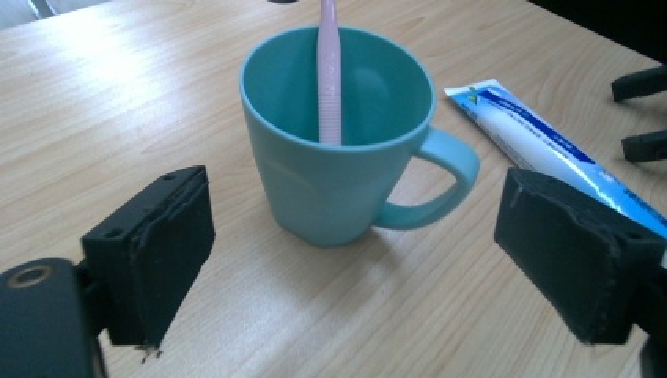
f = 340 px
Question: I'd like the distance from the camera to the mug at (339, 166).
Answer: 13.6 centimetres

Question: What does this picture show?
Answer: It shows a gripper facing a teal mug that holds a pink toothbrush, with a blue and white tube lying nearby on a wood-grain table.

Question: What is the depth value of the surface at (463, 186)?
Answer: 14.9 centimetres

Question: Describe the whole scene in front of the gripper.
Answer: A teal mug with a pink toothbrush standing in it sits on a light wood-grain table. A blue and white tube lies on the table to the right of the mug. Black gripper jaws reach in from the left and right sides of the view.

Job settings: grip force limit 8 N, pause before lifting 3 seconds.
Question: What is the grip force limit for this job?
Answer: The grip force limit is 8 N.

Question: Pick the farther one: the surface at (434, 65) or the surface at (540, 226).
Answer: the surface at (434, 65)

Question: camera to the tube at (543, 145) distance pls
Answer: 24.7 centimetres

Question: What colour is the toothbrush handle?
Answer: Light pink.

